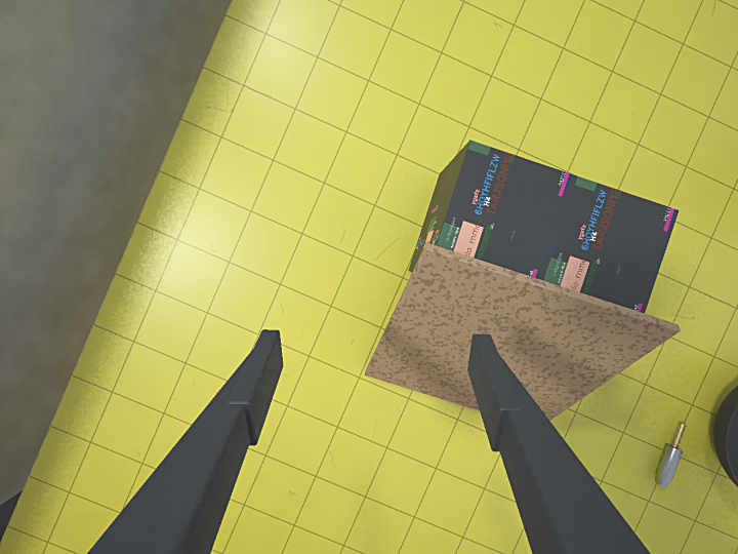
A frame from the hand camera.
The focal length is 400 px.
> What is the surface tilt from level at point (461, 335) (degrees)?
45°
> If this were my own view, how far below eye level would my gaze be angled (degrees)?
88°
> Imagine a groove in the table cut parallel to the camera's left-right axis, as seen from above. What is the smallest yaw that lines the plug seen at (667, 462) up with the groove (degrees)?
71°
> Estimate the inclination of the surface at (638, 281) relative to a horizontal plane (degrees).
0°
